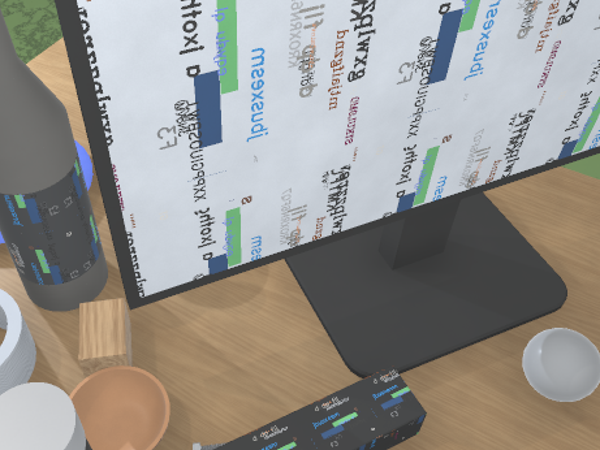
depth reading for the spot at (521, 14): 43.7cm
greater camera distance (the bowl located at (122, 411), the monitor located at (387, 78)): The bowl
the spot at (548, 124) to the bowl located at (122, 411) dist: 40.4cm
